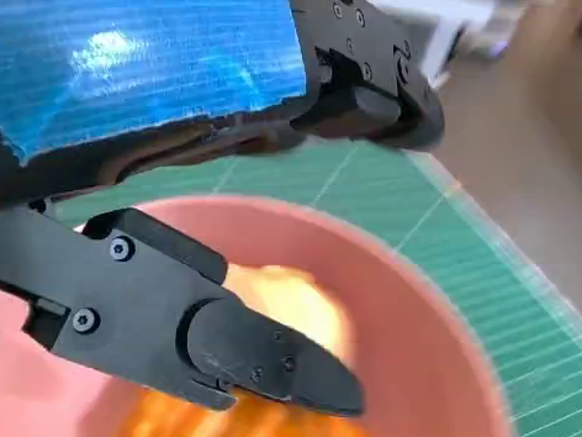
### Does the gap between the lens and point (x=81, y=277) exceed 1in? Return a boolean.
True

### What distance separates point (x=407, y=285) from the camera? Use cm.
~21.5cm

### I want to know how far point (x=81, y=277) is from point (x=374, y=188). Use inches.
~13.9in

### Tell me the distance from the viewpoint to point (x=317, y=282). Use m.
~0.236m

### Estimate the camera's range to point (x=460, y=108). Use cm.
~188.2cm

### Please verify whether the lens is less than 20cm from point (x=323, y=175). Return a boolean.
False

